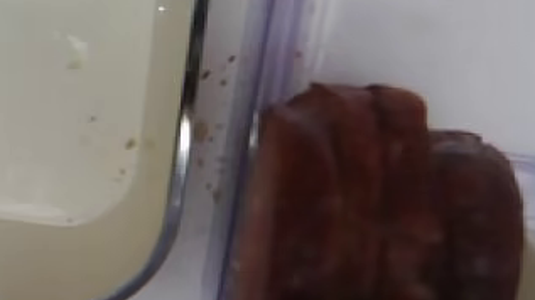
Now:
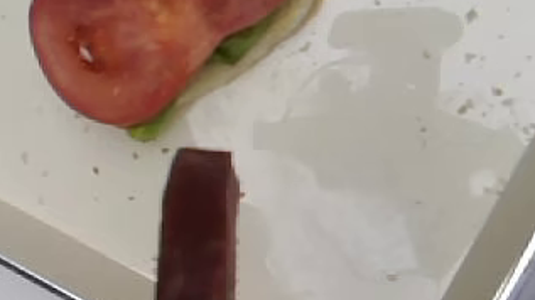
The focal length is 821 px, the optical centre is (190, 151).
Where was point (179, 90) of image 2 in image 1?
out of view
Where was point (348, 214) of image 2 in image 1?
out of view
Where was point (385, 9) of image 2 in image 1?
out of view
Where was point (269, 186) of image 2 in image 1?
out of view
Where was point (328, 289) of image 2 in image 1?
out of view
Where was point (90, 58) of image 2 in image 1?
out of view
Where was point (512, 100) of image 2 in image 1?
out of view
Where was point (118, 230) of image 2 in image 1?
out of view
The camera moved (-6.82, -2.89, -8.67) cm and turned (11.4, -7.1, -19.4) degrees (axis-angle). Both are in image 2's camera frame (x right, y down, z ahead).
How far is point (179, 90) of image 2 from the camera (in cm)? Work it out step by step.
In image 1: out of view, so can't triangulate
Depth by eye ~ 25.0 cm
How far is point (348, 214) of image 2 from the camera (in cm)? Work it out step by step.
In image 1: out of view, so can't triangulate
Depth by eye ~ 27.1 cm
